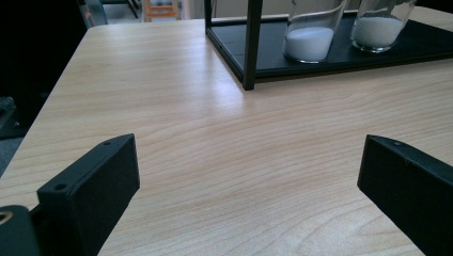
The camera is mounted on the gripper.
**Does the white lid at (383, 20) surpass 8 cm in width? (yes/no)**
No.

